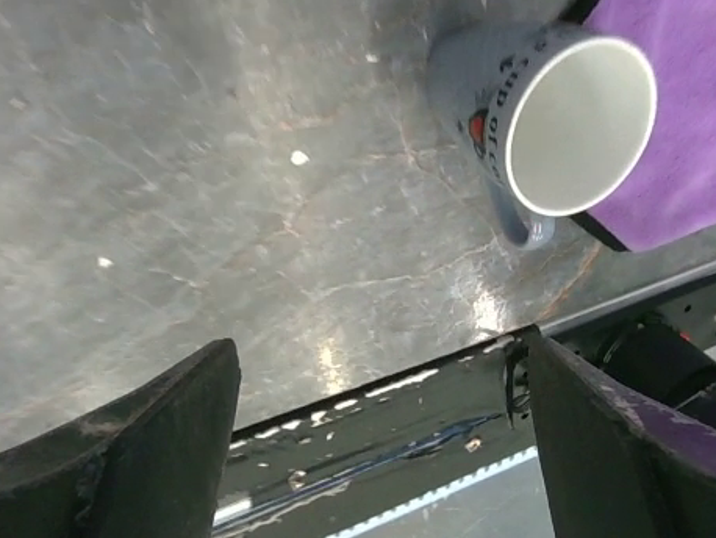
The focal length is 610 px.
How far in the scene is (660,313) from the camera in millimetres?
423

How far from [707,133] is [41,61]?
351 millimetres

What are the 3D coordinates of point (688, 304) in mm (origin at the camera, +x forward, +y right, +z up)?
(430, 241, -26)

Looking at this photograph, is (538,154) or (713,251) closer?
(538,154)

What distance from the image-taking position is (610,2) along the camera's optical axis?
11.59 inches

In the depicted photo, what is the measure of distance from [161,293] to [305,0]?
0.480ft

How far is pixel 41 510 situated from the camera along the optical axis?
6.7 centimetres

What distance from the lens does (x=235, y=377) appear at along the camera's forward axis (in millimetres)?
153

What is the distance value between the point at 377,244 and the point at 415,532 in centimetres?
25.4

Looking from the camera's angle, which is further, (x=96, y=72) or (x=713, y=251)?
(x=713, y=251)

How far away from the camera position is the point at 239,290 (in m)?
0.306

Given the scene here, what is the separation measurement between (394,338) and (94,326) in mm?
161

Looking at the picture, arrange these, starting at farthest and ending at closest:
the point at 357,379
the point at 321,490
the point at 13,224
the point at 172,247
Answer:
the point at 321,490 → the point at 357,379 → the point at 172,247 → the point at 13,224

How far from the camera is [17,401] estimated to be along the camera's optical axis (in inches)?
11.50

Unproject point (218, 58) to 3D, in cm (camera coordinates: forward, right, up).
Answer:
(25.0, -5.6, 8.5)

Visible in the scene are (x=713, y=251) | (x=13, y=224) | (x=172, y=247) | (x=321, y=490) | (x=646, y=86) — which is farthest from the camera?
(x=713, y=251)

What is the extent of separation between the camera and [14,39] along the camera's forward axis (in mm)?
224

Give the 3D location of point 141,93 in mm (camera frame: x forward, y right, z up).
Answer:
(247, -86, 70)

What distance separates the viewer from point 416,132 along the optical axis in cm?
29.8

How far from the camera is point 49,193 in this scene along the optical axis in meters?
0.253

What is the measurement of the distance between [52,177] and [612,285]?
33.9 centimetres

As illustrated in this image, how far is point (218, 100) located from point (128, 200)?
0.057m

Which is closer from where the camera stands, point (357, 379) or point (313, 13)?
point (313, 13)
